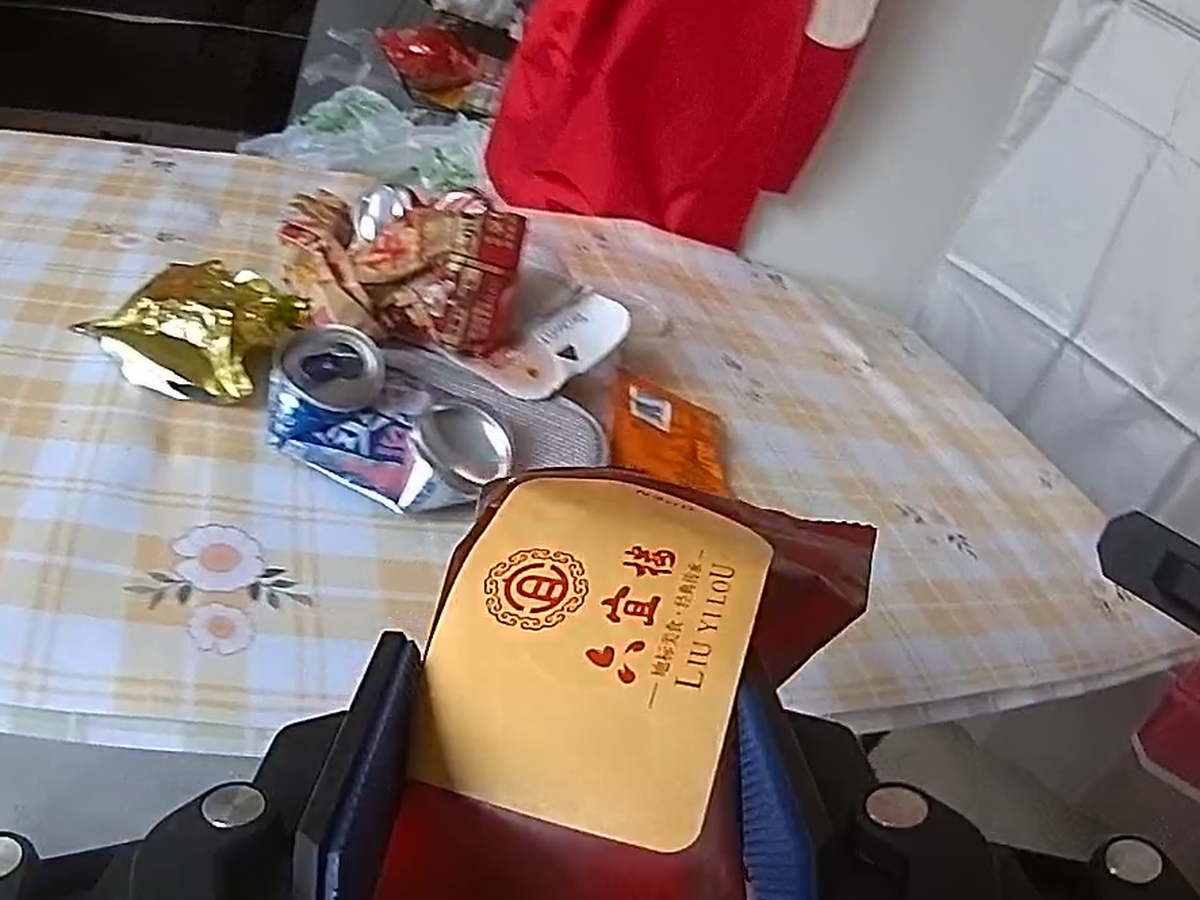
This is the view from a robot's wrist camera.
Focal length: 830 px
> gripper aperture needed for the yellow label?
about 0.042 m
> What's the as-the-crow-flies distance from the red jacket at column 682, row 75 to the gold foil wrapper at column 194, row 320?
about 0.549 m
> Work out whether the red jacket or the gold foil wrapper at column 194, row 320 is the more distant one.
the red jacket
